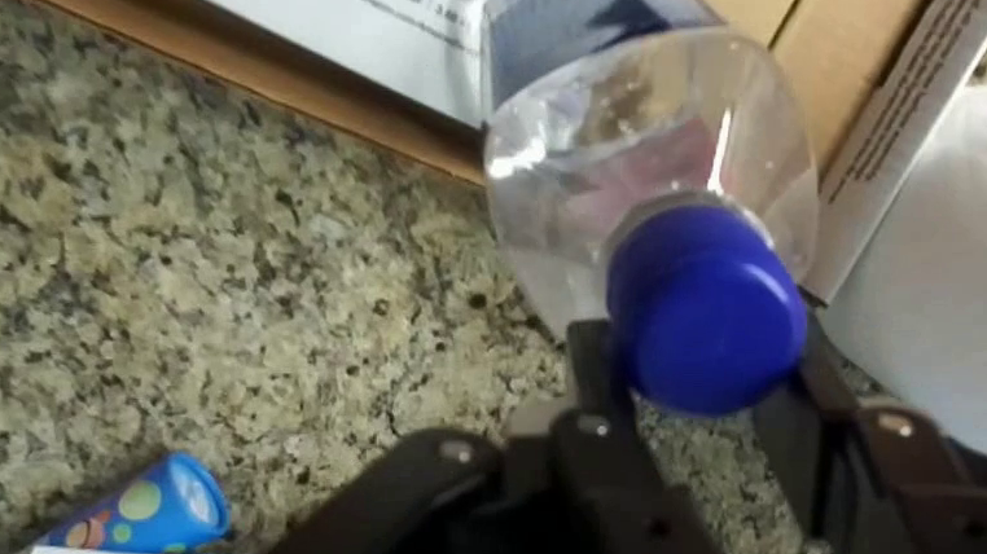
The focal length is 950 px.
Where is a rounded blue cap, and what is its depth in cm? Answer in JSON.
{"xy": [710, 307], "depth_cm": 14.5}
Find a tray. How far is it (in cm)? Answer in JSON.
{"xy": [206, 34], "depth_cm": 28.9}
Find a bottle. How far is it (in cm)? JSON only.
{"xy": [635, 124], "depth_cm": 18.4}
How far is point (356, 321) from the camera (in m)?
0.359
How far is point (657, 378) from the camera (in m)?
0.149
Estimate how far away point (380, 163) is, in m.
0.339
